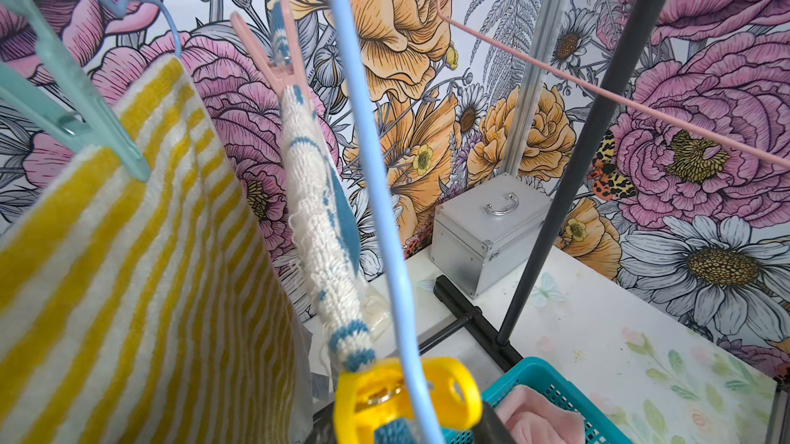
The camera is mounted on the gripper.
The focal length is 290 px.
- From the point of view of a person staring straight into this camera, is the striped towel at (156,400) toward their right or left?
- right
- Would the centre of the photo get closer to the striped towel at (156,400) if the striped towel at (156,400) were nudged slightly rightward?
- yes
